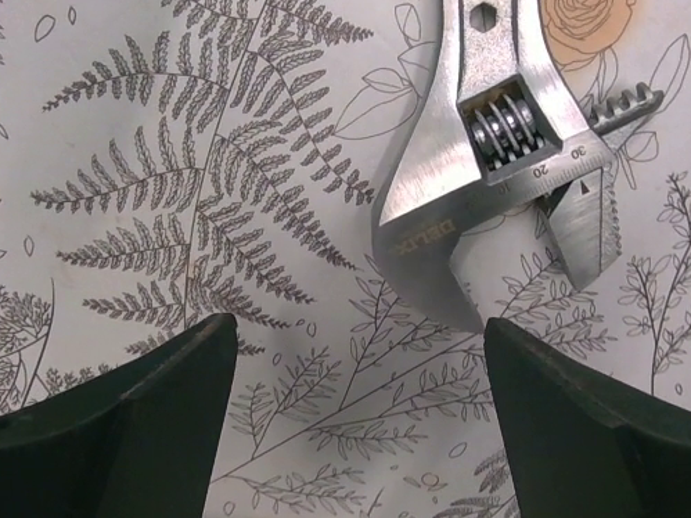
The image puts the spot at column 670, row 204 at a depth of 15.2cm.
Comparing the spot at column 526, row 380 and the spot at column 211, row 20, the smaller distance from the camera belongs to the spot at column 526, row 380.
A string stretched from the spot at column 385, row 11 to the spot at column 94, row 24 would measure 8.0cm.
